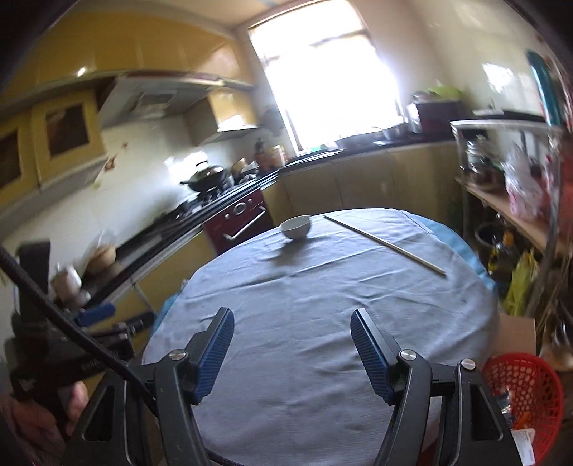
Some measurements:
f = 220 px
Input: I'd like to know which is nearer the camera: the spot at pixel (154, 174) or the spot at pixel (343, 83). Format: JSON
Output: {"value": "spot at pixel (154, 174)"}
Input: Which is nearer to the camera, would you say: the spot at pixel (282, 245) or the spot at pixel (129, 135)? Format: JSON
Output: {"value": "spot at pixel (282, 245)"}
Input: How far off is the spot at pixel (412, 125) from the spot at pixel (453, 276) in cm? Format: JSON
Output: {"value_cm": 178.1}
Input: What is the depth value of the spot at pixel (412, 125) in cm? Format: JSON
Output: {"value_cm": 146.8}
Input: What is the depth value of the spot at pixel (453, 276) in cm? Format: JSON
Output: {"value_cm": 34.1}
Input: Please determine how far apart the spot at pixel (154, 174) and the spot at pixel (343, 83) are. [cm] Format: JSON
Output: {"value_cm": 188.3}
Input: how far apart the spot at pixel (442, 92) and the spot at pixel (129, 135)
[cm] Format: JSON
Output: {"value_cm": 232.1}
